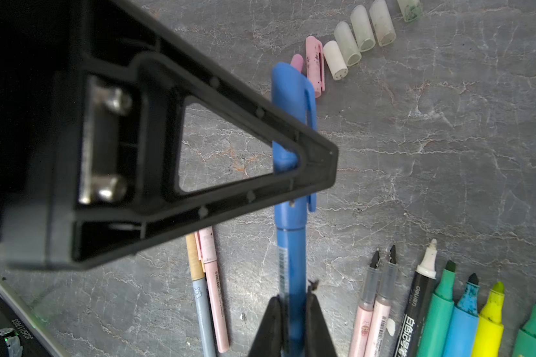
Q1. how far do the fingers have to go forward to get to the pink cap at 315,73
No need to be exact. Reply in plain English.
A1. I'd say 176 mm.

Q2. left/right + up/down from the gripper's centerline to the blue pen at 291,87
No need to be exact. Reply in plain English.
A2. Just 1 mm to the right and 81 mm up.

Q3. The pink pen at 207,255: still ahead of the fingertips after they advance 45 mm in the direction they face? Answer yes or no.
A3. yes

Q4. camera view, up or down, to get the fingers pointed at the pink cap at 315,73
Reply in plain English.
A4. The answer is up.

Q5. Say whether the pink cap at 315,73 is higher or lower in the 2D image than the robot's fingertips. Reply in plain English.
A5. The pink cap at 315,73 is higher in the 2D image.

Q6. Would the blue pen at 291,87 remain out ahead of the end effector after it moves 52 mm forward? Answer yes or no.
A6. no

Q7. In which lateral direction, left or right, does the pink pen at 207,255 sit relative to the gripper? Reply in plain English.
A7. Going by the photo, left.

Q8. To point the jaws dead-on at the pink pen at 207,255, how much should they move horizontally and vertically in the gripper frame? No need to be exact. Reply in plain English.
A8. To center the pink pen at 207,255 on the tool axis, the gripper moves 83 mm to the left and 72 mm down.

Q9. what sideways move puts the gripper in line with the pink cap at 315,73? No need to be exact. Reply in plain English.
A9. For the pink cap at 315,73: 26 mm to the right.

